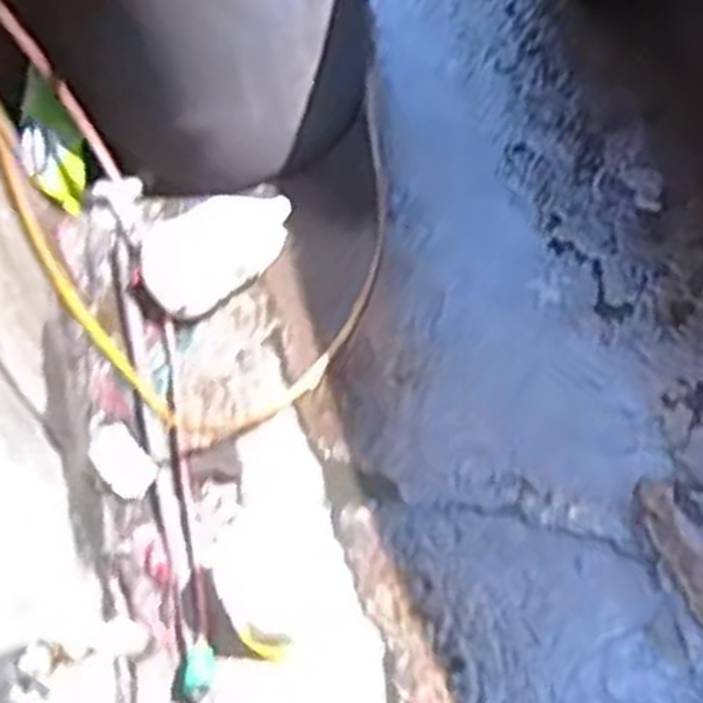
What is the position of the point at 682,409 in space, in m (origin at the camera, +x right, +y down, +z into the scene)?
(0.502, 0.089, 1.535)

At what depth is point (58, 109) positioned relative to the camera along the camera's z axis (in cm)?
179.1

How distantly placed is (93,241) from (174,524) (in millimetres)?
593

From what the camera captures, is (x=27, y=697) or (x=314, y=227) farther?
(x=314, y=227)

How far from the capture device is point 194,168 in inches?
73.31

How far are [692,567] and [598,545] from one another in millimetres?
131

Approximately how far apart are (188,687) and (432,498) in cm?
40.7

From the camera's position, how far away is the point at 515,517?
150.1cm

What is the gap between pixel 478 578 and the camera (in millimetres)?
1447

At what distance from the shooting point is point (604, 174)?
71.68 inches

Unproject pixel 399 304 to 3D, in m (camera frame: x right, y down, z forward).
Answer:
(0.084, -0.079, 1.742)

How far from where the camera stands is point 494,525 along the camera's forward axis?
1.492 metres

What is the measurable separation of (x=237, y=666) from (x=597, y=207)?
944 mm

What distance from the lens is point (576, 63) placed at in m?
1.992

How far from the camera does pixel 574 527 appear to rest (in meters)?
1.471

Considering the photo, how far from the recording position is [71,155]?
1861 millimetres

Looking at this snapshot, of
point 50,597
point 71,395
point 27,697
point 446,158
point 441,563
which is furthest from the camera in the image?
point 446,158

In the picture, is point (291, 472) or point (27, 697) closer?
point (27, 697)

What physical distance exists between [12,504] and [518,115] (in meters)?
1.148

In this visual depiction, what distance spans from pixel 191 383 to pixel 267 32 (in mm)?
582

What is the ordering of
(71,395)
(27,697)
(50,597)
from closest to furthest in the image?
(27,697) < (50,597) < (71,395)

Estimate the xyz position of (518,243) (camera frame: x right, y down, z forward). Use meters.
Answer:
(0.289, -0.186, 1.760)

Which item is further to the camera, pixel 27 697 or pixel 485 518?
pixel 485 518
